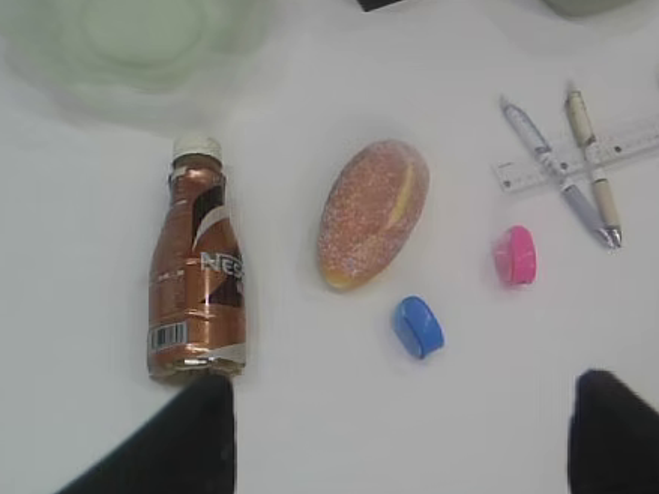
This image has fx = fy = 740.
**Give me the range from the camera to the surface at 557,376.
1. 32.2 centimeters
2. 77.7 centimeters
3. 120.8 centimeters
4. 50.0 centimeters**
4. 50.0 centimeters

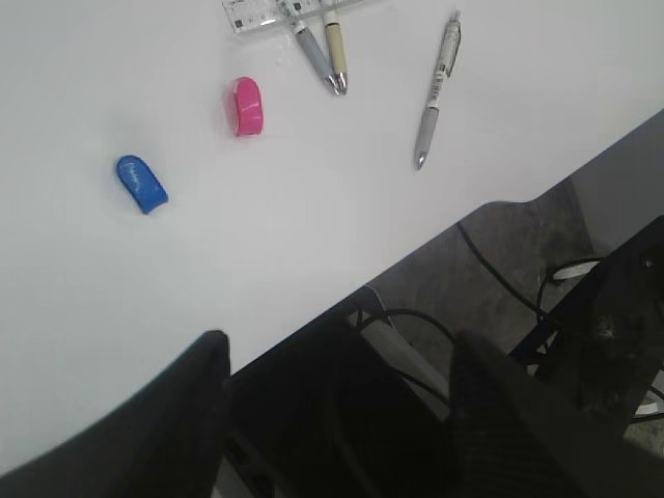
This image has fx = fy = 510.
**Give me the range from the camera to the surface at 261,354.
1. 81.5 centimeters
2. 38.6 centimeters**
2. 38.6 centimeters

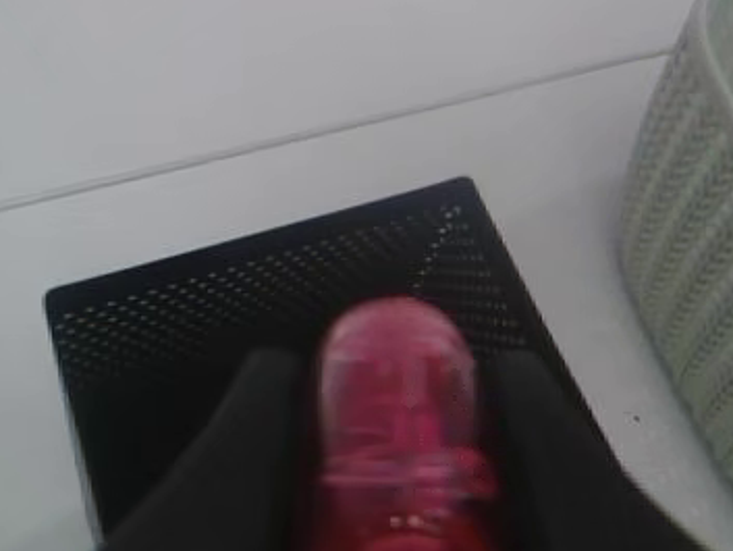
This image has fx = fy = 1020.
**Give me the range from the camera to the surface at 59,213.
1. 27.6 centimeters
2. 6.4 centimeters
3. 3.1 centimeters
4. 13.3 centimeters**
1. 27.6 centimeters

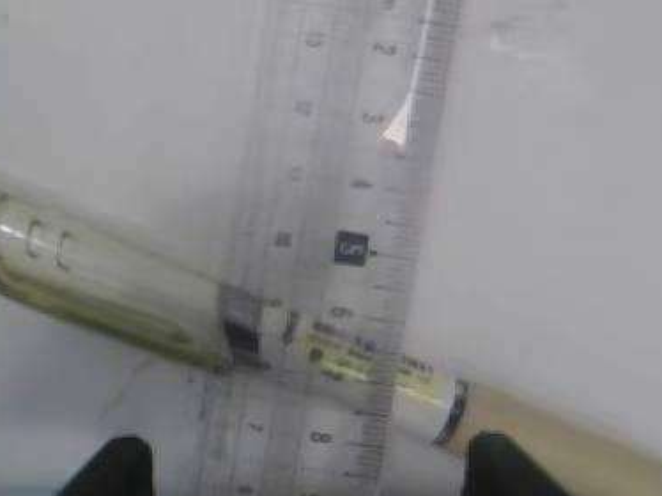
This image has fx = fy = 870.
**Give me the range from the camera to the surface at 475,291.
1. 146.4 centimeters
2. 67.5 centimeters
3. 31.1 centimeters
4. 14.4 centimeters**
4. 14.4 centimeters

